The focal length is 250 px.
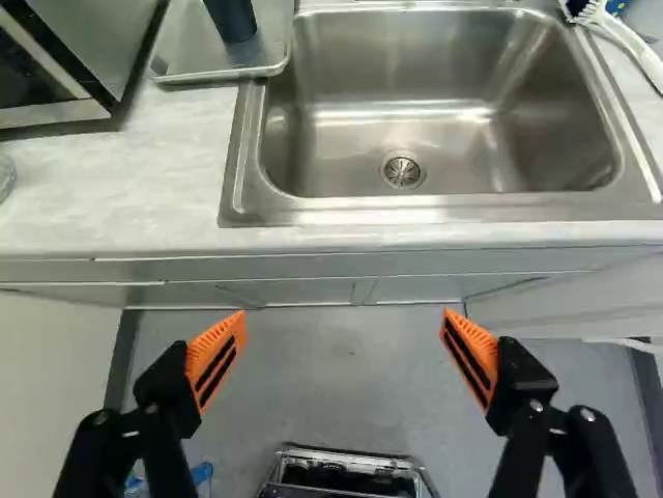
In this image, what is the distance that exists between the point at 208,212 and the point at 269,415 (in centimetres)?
98.3

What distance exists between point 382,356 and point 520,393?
1.047 m

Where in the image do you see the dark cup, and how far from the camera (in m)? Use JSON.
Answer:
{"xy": [230, 19], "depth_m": 0.384}

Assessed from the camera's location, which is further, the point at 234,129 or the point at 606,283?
the point at 606,283

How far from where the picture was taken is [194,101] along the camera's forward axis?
404mm

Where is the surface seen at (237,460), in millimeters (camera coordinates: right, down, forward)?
(-409, 796, 972)

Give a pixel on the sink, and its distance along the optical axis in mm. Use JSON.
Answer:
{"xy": [414, 62], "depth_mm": 547}

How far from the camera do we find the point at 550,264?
0.428 metres

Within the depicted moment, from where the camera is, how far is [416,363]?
107.4 centimetres

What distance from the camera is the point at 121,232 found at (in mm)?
342

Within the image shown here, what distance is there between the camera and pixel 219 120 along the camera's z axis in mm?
389

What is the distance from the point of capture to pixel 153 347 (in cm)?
109.3

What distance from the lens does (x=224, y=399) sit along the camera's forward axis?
1034mm

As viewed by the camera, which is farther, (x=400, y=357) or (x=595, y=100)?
(x=400, y=357)

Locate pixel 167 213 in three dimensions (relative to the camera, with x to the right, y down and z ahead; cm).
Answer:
(-24.4, -6.5, 34.7)

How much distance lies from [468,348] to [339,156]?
56.2 centimetres

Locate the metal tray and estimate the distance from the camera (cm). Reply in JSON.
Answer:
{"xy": [212, 74], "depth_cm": 38.9}

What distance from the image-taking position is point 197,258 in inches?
14.09

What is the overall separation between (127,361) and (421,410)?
1283 mm

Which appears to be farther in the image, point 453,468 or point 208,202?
point 453,468
